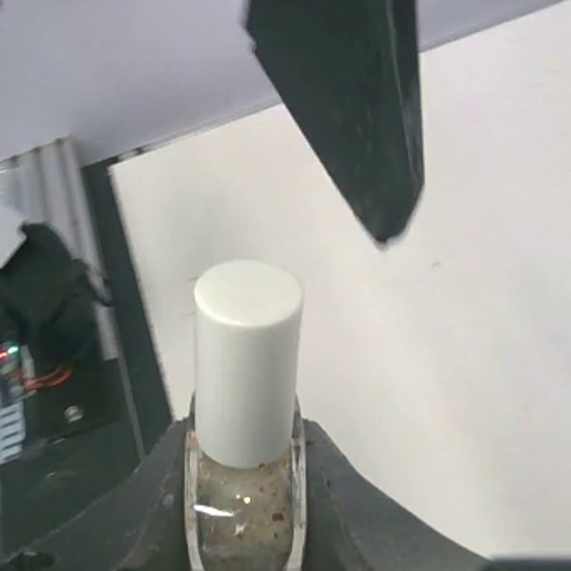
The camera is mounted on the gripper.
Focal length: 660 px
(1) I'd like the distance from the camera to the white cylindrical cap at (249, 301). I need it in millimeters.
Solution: ~94mm.
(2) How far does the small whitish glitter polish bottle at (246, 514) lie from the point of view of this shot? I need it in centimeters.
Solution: ~10.7cm.
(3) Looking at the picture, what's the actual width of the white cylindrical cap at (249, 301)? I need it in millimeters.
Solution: ~15mm.
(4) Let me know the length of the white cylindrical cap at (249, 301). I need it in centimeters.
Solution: ~3.4cm.
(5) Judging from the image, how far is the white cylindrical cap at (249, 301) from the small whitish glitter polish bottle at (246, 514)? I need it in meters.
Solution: ~0.036m.
